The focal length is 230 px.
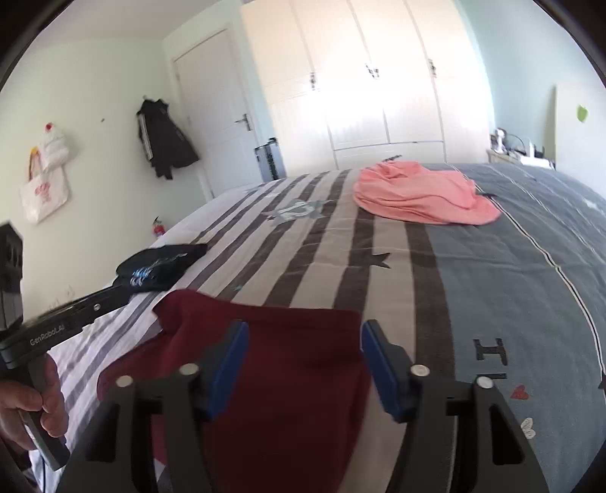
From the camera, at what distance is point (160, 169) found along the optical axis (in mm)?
1854

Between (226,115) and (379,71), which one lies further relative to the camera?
(226,115)

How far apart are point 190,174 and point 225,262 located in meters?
2.429

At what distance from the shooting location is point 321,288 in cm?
33.1

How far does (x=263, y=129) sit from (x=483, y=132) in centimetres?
195.8

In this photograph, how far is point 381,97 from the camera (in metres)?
1.194

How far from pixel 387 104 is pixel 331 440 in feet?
5.520

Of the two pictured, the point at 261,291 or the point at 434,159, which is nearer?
the point at 261,291

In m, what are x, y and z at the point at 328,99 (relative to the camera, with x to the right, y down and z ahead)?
(0.169, -1.111, 1.298)

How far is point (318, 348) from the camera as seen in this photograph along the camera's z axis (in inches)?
7.79

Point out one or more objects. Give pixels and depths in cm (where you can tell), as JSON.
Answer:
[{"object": "crumpled pink garment", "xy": [420, 193], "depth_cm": 45.1}, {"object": "door", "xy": [212, 121], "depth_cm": 208.2}, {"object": "maroon garment", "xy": [295, 341]}]

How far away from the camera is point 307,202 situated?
686 millimetres

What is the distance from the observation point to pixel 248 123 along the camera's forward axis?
79.65 inches

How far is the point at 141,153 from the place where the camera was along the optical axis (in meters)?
1.700

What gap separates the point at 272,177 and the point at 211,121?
3.781 ft

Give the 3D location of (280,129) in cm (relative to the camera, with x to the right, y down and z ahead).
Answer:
(-17.2, -98.1, 150.2)

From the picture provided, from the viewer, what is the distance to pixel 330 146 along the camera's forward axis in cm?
149.3

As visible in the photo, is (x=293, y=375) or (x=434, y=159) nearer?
(x=293, y=375)
